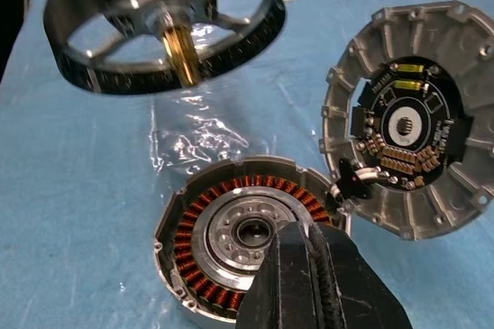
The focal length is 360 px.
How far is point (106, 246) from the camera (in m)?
0.200
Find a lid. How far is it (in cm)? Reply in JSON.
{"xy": [438, 118], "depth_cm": 13.1}
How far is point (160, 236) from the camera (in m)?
0.166
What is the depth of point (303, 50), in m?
0.322
